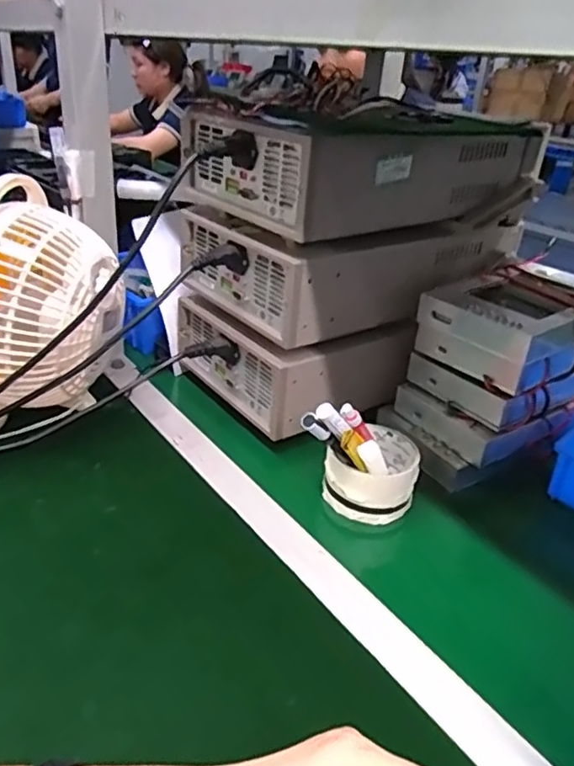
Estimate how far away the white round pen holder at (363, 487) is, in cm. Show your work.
Endpoints: (372, 424), (372, 526)
Actual span ~ 9.8 cm
Span in pixels = 526 - 424 = 102 px
Focal length ~ 610 px
Depth = focal length * actual span / span in pixels = 610 * 9.8 / 102 = 58.6 cm
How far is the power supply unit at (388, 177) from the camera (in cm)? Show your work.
Endpoints: (190, 174), (537, 179)
Actual span ~ 37.1 cm
Span in pixels = sqrt((537 - 190)**2 + (179 - 174)**2) = 347 px
Depth = focal length * actual span / span in pixels = 610 * 37.1 / 347 = 65.2 cm
